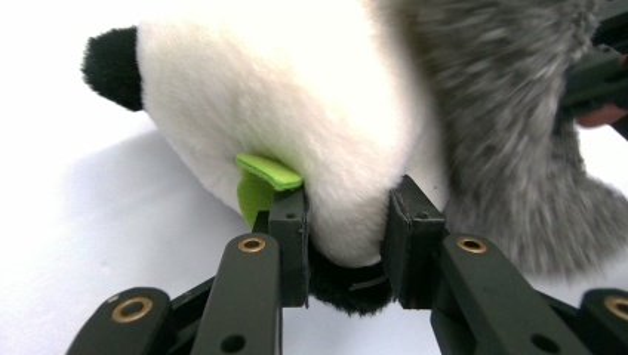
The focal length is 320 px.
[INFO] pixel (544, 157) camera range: 0.12 m.
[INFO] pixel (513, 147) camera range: 0.11 m.
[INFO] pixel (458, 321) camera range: 0.07 m.
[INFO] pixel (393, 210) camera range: 0.08 m.
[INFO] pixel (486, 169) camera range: 0.12 m.
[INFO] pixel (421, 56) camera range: 0.09 m.
